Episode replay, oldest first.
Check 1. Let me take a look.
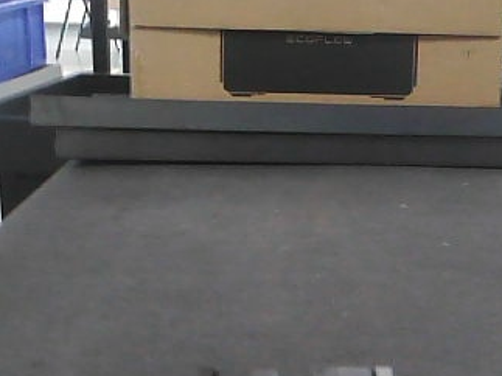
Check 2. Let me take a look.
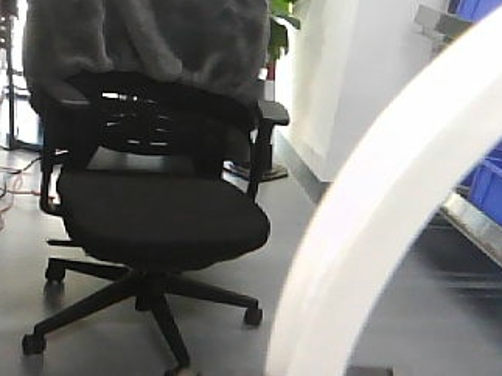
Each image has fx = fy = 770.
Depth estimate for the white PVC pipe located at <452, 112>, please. 8.0 centimetres
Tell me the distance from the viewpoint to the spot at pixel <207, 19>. 206.0 centimetres
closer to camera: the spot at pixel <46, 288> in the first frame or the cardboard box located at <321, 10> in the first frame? the spot at pixel <46, 288> in the first frame
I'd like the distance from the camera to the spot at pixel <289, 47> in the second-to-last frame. 94.3 centimetres
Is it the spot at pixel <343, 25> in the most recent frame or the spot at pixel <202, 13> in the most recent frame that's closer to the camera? the spot at pixel <202, 13> in the most recent frame
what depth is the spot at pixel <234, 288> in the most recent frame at 235.7 centimetres
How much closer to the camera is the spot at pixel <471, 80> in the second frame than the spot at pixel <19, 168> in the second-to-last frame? 126.0 centimetres
